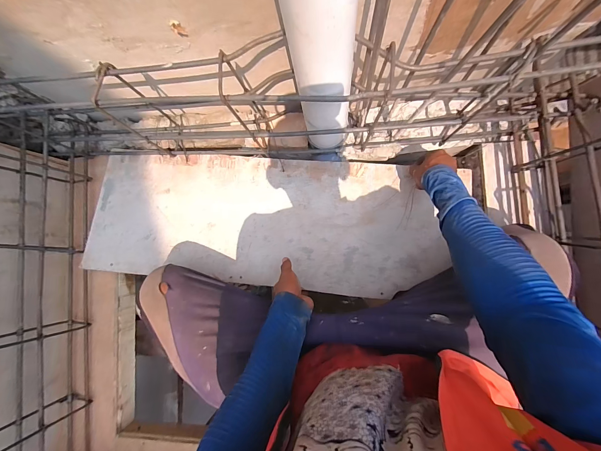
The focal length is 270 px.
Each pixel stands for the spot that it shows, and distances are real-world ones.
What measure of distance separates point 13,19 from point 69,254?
1.588 ft

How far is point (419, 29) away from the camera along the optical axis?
437mm

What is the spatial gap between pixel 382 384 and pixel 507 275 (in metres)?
0.198

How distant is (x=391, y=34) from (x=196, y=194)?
1.691 ft

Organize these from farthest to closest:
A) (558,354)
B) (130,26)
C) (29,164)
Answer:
(29,164) → (130,26) → (558,354)

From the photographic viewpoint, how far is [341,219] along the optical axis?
0.627 meters

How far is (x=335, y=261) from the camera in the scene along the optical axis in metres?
0.617

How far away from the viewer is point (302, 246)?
2.053 feet

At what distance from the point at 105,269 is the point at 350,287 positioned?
57.3 cm

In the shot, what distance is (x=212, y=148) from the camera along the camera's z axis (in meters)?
0.721

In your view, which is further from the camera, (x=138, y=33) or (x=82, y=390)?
(x=82, y=390)

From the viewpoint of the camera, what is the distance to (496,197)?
0.581 meters

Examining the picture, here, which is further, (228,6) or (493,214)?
(493,214)

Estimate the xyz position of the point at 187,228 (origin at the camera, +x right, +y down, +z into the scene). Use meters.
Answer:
(-0.269, 0.006, 0.648)

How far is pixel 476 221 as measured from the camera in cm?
39.6

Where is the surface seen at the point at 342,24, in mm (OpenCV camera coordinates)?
(47, -221, 297)

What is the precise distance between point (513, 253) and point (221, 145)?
653 millimetres

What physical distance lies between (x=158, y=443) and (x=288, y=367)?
0.500 metres

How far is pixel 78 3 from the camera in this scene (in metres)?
0.400

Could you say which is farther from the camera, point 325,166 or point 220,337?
point 325,166

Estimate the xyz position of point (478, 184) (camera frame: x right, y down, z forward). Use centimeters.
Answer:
(40.5, -9.3, 61.7)

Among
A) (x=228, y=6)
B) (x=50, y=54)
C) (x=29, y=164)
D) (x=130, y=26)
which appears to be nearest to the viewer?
(x=228, y=6)

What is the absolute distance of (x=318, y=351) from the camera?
47.1cm
